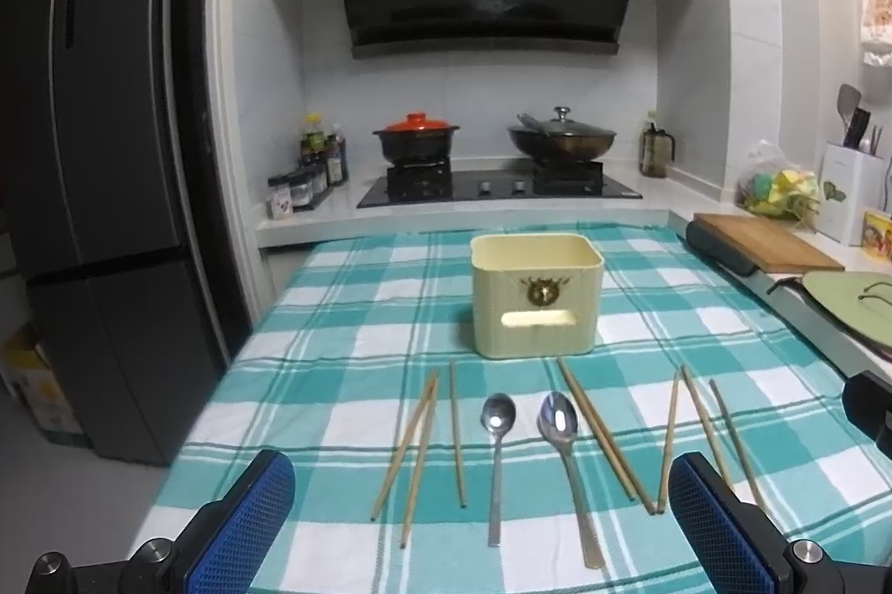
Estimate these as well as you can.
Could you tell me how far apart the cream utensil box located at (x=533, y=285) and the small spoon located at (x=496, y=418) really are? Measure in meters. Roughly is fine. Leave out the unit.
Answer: 0.17
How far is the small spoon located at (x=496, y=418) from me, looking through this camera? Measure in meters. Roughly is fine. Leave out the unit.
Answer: 0.45
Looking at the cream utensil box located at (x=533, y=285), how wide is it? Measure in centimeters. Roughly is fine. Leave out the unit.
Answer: 16
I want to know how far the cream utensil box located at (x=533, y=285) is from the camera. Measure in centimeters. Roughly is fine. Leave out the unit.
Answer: 52
